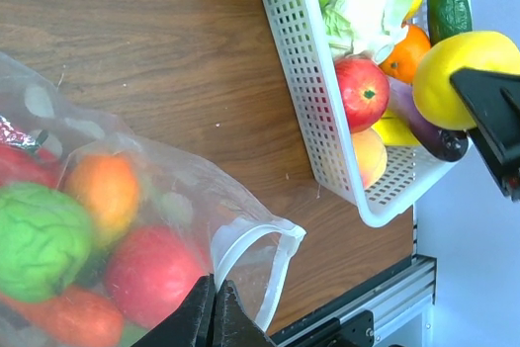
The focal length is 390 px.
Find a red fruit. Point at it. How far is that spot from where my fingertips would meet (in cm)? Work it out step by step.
Where the fingertips would meet: pixel (217, 284), depth: about 14.8 cm
Red fruit: pixel (365, 89), depth: about 38.2 cm
Forward = object depth - fingertip depth = 38.2 - 14.8 = 23.4 cm
Right of the fingertips: about 13.4 cm
Down from the fingertips: about -15.5 cm
Distance = sqrt(forward^2 + right^2 + down^2) = sqrt(23.4^2 + 13.4^2 + (-15.5)^2) = 31.1 cm
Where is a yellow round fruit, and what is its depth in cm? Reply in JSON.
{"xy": [476, 49], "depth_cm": 28.4}
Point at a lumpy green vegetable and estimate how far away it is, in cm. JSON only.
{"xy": [27, 234], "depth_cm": 22.5}
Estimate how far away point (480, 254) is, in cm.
65.3
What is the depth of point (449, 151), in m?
0.46
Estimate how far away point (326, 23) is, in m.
0.39
